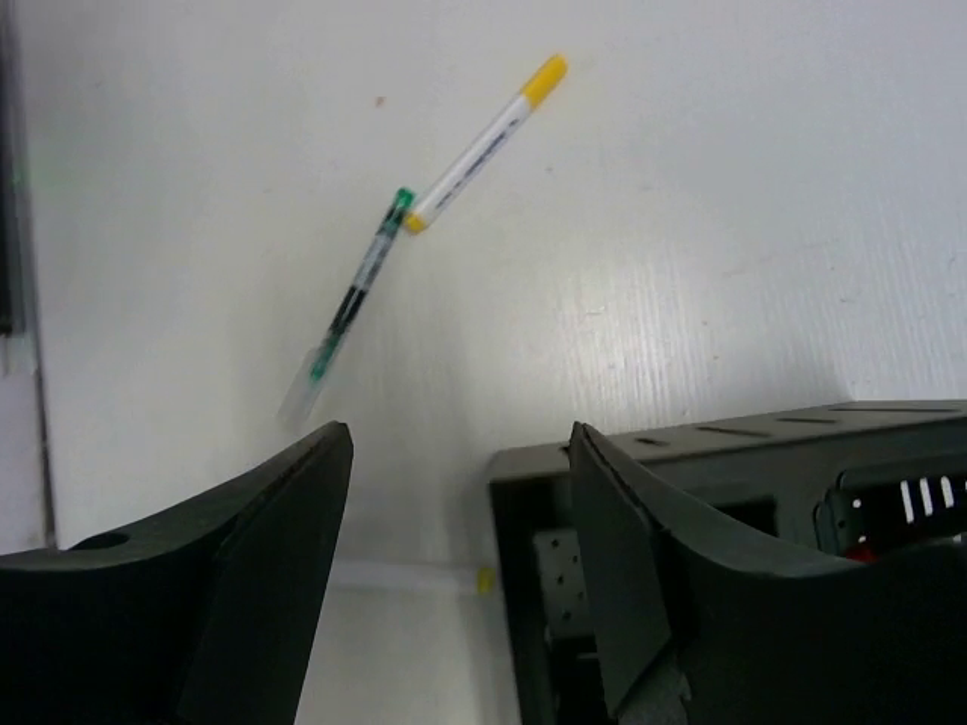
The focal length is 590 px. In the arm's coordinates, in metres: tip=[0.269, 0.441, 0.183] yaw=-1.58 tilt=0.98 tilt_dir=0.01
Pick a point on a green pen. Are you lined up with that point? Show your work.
Green pen: pixel (355, 295)
Going straight down, the gripper lands at: (484, 432)
Error right in the image ≈ -0.069 m
Error up in the image ≈ 0.072 m
Image right, in the arm's axes = (cos(yaw), sin(yaw)) = (cos(-1.58), sin(-1.58)) = (-0.009, -1.000)
Image up, in the arm's axes = (-sin(yaw), cos(yaw)) = (1.000, -0.009)
Move = error right * image right + error up * image up = -0.069 * (-0.009, -1.000) + 0.072 * (1.000, -0.009) = (0.073, 0.068) m
Goal = tip + move = (0.269, 0.441) + (0.073, 0.068) = (0.342, 0.509) m
Distance to move = sqrt(0.073^2 + 0.068^2) = 0.100 m
Lined up (within 0.02 m)? 0.100 >= 0.02, so no
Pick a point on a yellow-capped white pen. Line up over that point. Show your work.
Yellow-capped white pen: pixel (484, 142)
Going straight down, the gripper lands at: (484, 432)
Error right in the image ≈ 0.000 m
Error up in the image ≈ 0.156 m
Image right, in the arm's axes = (cos(yaw), sin(yaw)) = (cos(-1.58), sin(-1.58)) = (-0.009, -1.000)
Image up, in the arm's axes = (-sin(yaw), cos(yaw)) = (1.000, -0.009)
Move = error right * image right + error up * image up = 0.000 * (-0.009, -1.000) + 0.156 * (1.000, -0.009) = (0.156, -0.001) m
Goal = tip + move = (0.269, 0.441) + (0.156, -0.001) = (0.425, 0.440) m
Distance to move = sqrt(0.156^2 + (-0.001)^2) = 0.156 m
Lined up before moving (within 0.02 m)? 0.156 >= 0.02, so no
